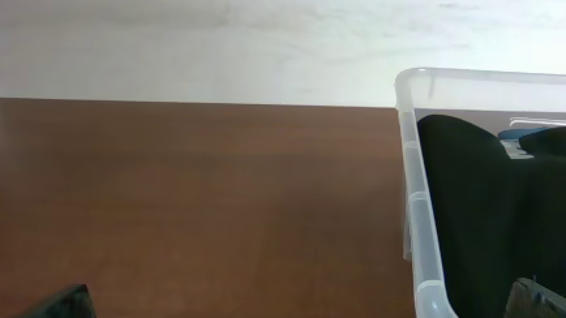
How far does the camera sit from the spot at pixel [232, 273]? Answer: It's about 34.4cm away.
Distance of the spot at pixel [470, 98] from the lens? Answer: Close to 35.1cm.
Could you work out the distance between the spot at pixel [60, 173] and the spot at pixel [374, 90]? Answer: It comes to 42.0cm.
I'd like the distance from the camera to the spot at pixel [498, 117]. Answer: I'd estimate 34.8cm.
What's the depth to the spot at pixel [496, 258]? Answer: 17.9cm, roughly.
